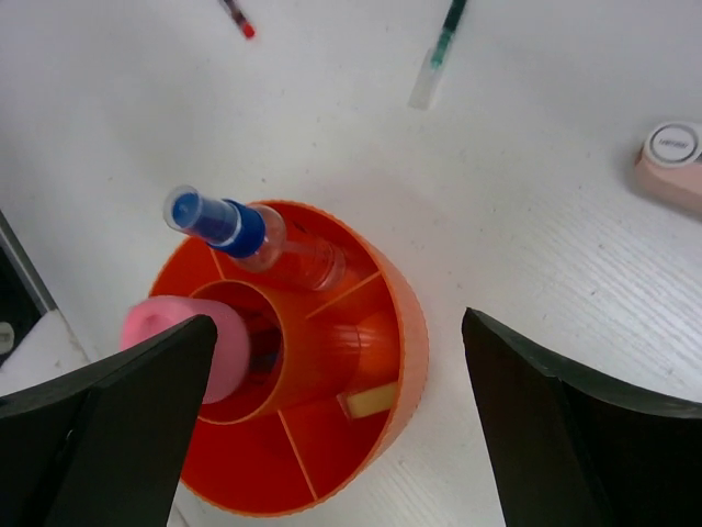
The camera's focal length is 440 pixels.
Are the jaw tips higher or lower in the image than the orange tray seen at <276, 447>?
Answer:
Higher
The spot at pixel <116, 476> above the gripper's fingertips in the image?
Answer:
No
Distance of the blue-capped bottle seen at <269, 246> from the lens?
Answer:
Around 19.1 cm
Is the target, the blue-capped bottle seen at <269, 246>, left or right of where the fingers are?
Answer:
Left
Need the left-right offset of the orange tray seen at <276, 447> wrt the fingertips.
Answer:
Left by 3.6 cm
